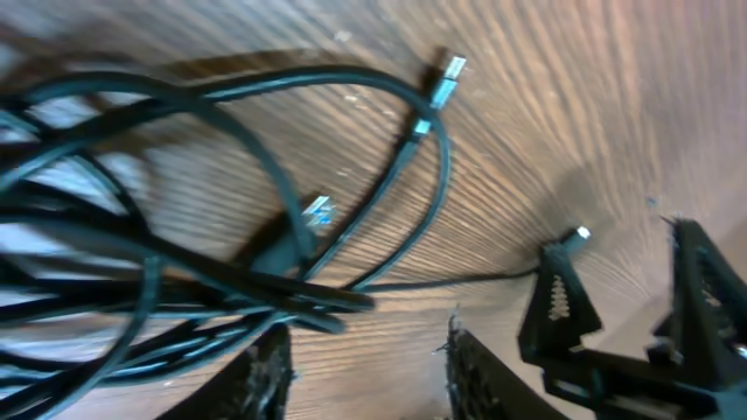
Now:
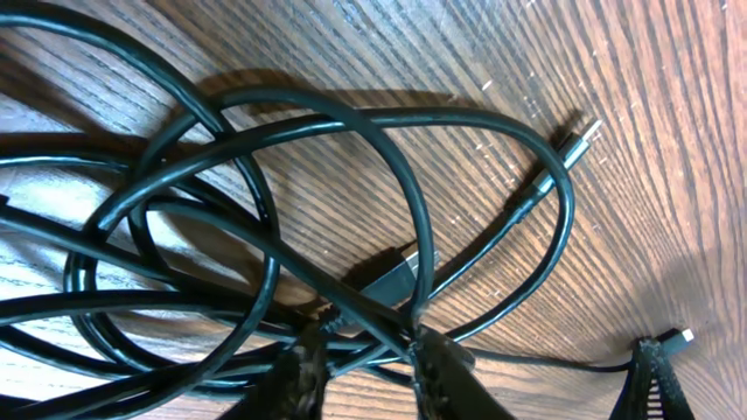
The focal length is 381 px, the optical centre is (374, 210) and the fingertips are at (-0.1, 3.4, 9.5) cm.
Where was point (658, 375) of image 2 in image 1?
[562, 272]
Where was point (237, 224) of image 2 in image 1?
[98, 229]
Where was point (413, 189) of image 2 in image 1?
[273, 166]
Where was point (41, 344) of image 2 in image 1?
out of view
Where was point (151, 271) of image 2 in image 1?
[16, 286]
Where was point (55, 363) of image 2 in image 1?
out of view
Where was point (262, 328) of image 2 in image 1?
[165, 309]
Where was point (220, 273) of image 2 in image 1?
[106, 266]
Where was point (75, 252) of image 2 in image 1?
out of view
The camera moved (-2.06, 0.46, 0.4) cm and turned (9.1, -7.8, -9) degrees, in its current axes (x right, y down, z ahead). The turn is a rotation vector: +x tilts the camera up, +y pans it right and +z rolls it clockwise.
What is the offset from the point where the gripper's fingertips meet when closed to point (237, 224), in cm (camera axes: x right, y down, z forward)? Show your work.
Same point in image 1: (98, 229)
Lens distortion: small
Corrected for the turn = (98, 229) rotated by (-9.1, 7.8, 9) degrees = (164, 249)
Disparity in x = 164 - 237 = -73 px
Pixels from centre = 164 - 374 = -210 px
Depth = (focal length · move right - pixels from centre · move ahead) / disparity = (381 · (-2.06) - (-210) · 0.4) / (-73) = (-784.86 - (-84)) / (-73) = -700.86 / (-73) = 9.6 cm
Right of the camera = (x - centre x) · depth / focal length = (237 - 374) · 9.6 / 381 = -3.5 cm
Down from the camera = (y - centre y) · depth / focal length = (224 - 210) · 9.6 / 381 = 0.4 cm
Offset = (right, down, depth) - fingertips = (-3.5, 0.4, 9.6) - (-0.1, 3.4, 9.5) = (-3.4, -3.0, 0.1) cm
Between the fingers? no
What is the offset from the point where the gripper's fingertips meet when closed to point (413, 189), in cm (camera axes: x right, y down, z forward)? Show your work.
Same point in image 1: (273, 166)
Lens distortion: small
Corrected for the turn = (273, 166) rotated by (-9.1, 7.8, 9) degrees = (331, 216)
Disparity in x = 331 - 413 = -82 px
Pixels from centre = 331 - 374 = -43 px
Depth = (focal length · move right - pixels from centre · move ahead) / disparity = (381 · (-2.06) - (-43) · 0.4) / (-82) = (-784.86 - (-17.2)) / (-82) = -767.66 / (-82) = 9.4 cm
Right of the camera = (x - centre x) · depth / focal length = (413 - 374) · 9.4 / 381 = 1.0 cm
Down from the camera = (y - centre y) · depth / focal length = (189 - 210) · 9.4 / 381 = -0.5 cm
Offset = (right, down, depth) - fingertips = (1.0, -0.5, 9.4) - (-0.1, 3.4, 9.5) = (1.1, -3.9, -0.1) cm
Between the fingers? no
